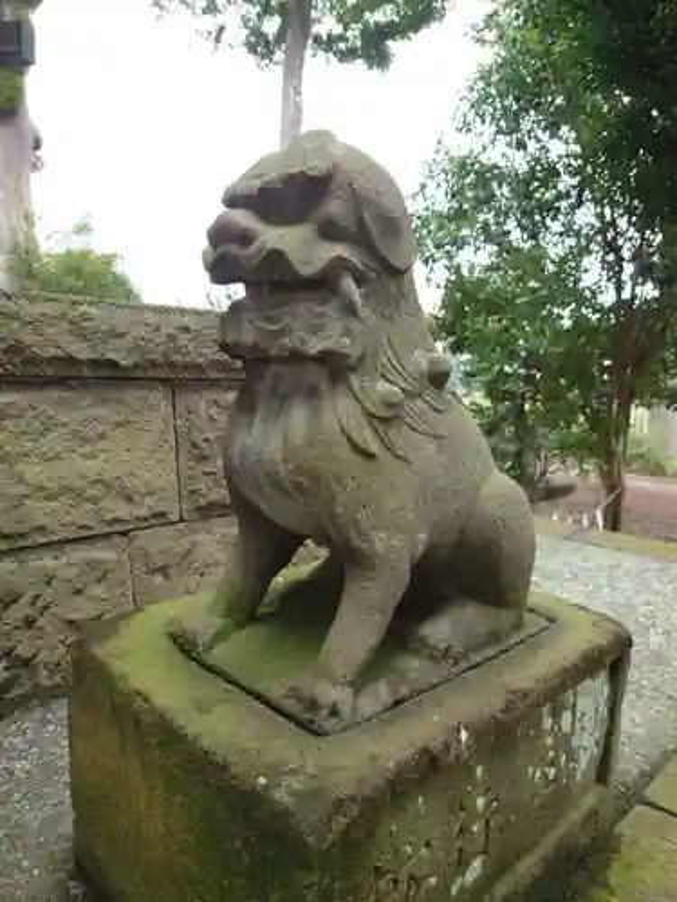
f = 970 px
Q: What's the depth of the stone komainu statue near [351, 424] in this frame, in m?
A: 1.239
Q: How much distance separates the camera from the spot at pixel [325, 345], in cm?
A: 121.7
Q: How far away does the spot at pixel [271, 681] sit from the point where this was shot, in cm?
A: 133.0
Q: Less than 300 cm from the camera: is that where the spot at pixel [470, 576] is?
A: yes
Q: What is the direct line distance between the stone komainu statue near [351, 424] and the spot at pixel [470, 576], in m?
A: 0.351
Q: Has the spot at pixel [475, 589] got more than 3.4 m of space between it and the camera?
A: no
